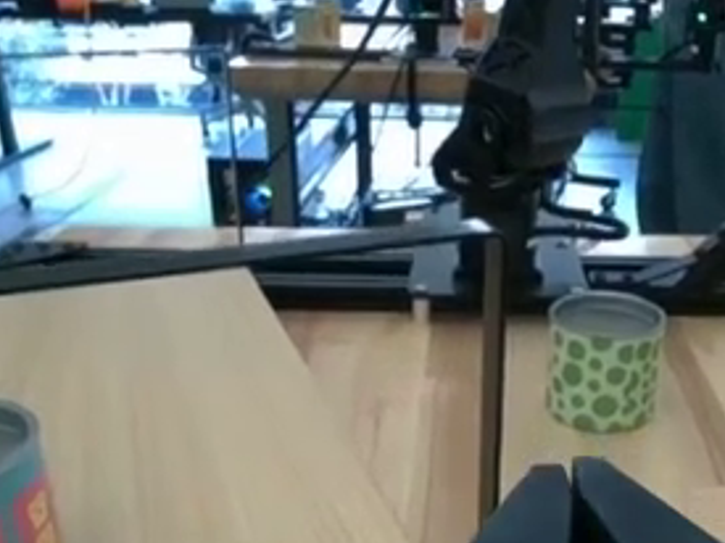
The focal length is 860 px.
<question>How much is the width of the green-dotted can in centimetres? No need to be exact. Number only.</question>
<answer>6</answer>
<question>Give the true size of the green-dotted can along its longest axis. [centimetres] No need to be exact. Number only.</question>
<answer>8</answer>
